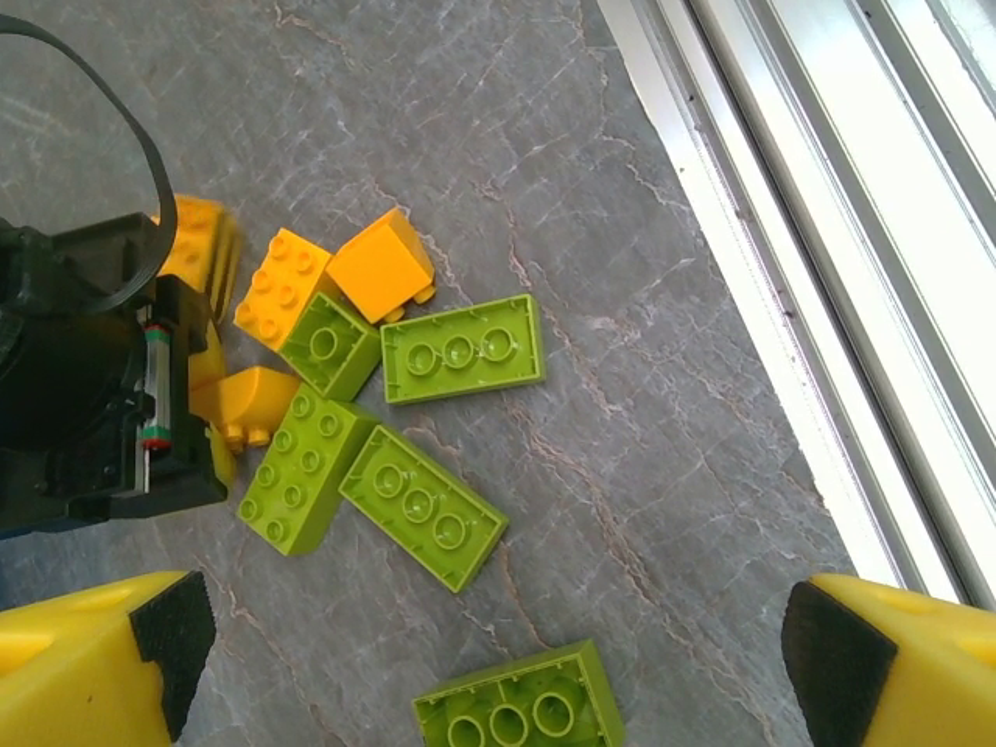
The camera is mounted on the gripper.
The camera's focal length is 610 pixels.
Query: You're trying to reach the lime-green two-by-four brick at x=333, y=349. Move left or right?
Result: left
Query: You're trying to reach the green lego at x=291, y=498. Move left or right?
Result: left
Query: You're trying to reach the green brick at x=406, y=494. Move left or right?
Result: left
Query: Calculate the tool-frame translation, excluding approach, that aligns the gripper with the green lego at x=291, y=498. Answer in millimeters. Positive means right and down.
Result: -83, 79
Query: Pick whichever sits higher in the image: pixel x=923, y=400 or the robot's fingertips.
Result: pixel x=923, y=400
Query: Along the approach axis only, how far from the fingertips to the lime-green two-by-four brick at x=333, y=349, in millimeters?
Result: 154
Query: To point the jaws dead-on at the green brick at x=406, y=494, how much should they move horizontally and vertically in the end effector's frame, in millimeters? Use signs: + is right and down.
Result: -35, 70
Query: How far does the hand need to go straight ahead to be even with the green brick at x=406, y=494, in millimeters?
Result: 120
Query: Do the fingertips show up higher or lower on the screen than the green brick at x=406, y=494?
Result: lower
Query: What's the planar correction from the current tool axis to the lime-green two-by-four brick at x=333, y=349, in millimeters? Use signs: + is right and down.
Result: -66, 25
